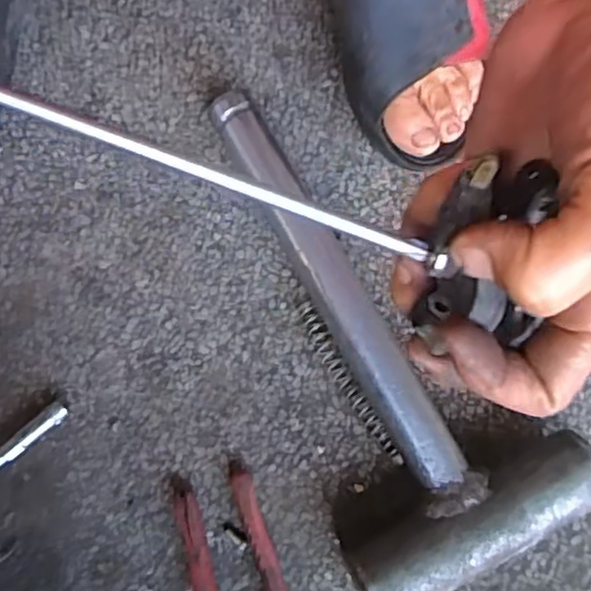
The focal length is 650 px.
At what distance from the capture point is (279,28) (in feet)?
1.510

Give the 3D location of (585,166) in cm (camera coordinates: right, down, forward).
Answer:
(7.2, -3.1, 17.0)

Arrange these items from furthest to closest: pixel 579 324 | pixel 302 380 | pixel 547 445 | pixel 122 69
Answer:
pixel 122 69, pixel 302 380, pixel 547 445, pixel 579 324

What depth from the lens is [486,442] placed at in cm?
39.3

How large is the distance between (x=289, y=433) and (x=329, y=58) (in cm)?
25.4

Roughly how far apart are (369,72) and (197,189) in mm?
127

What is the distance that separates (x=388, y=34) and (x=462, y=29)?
4.9cm

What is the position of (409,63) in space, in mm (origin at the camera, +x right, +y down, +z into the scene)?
(67, -137, 406)

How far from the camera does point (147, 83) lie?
0.441 meters

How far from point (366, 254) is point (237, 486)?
0.166 m

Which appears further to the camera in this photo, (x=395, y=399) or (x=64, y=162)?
(x=64, y=162)

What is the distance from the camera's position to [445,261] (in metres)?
0.209

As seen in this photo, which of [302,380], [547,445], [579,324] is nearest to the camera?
[579,324]

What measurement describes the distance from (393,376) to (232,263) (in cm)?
12.5

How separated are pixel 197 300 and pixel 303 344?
7.2cm

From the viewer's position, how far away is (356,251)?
1.384 feet

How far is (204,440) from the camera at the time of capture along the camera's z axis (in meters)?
0.380

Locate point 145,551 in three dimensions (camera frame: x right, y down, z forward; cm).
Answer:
(-8.6, 14.7, 35.7)

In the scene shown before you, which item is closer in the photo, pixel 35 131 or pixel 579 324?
pixel 579 324

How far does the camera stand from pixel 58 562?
352 millimetres

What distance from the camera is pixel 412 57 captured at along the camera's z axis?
15.94 inches

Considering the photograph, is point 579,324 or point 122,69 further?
point 122,69

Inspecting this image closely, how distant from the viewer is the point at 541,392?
0.204 metres
